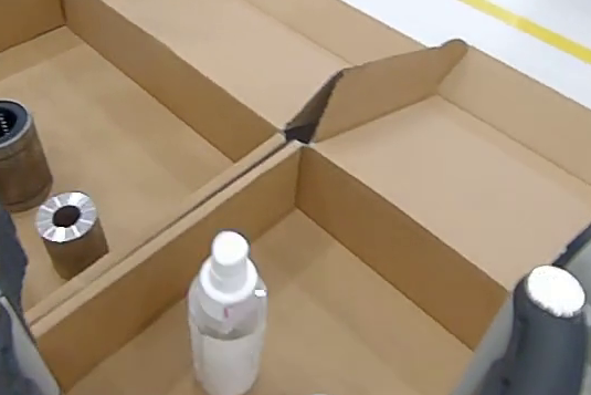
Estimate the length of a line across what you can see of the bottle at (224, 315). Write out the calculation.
Real size ≈ 3.8 cm
Edge pixels: (188, 315), (266, 315)
Size in the image = 266 - 188 = 78 px
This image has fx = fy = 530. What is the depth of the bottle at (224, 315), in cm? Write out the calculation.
Depth = focal length × real size / size in the image = 530 × 3.8 / 78 = 25.8 cm
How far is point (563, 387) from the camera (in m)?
0.071
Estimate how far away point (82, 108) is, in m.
0.473
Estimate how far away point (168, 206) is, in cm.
40.6
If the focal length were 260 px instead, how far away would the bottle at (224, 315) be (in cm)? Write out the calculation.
Depth = focal length × real size / size in the image = 260 × 3.8 / 78 = 12.7 cm
